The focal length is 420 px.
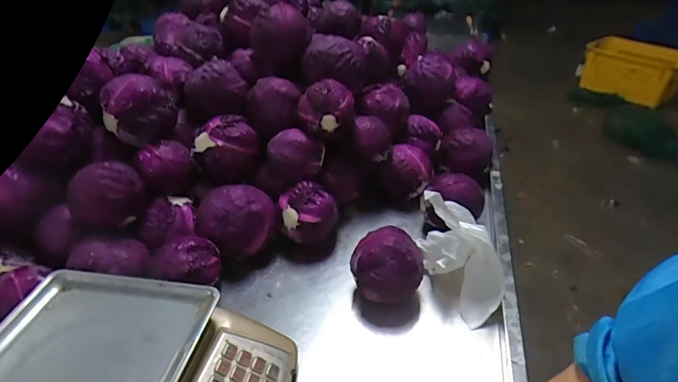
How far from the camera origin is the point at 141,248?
655 millimetres

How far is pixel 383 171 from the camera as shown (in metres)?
0.81

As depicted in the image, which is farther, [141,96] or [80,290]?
[141,96]

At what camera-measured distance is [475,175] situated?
2.896 feet

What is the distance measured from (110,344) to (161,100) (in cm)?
40.1

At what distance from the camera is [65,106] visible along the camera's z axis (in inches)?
27.01

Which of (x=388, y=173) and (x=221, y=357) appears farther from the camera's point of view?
(x=388, y=173)

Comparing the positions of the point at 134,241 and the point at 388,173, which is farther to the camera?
the point at 388,173

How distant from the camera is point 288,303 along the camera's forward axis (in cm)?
66.4

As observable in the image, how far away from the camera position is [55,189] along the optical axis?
0.67 m

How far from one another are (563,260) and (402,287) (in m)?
1.38

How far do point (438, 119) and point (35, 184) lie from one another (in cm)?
78.7

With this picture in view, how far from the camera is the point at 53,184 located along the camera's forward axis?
26.40 inches

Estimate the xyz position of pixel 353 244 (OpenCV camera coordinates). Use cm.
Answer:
(2.6, 9.6, 75.4)

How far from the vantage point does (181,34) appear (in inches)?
33.87

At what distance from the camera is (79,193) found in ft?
2.05

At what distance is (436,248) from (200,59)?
1.968ft

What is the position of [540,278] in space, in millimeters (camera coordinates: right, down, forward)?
(805, 349, 1695)

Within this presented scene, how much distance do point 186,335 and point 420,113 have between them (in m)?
0.65

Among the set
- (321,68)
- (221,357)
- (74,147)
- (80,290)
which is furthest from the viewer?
(321,68)

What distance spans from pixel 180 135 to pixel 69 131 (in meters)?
0.18

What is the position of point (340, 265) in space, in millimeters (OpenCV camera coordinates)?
(2, 124, 705)

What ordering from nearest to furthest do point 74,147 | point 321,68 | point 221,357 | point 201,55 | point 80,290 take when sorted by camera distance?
point 221,357, point 80,290, point 74,147, point 321,68, point 201,55
